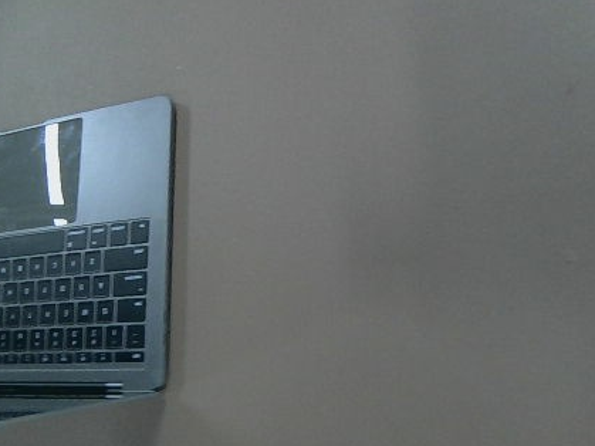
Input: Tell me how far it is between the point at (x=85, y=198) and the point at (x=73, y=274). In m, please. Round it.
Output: 0.06 m
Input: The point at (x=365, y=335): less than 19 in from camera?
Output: yes
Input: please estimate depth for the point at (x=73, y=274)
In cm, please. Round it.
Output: 50 cm
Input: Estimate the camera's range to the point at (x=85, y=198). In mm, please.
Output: 505 mm
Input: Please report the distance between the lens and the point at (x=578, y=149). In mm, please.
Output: 351 mm
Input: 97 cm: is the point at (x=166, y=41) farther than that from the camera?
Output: no
